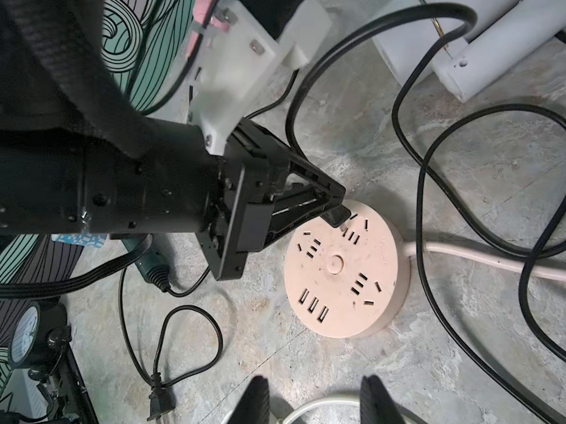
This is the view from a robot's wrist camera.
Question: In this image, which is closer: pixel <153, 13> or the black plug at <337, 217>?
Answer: black plug at <337, 217>

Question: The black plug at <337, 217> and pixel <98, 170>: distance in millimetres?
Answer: 172

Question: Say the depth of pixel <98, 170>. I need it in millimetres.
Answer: 138

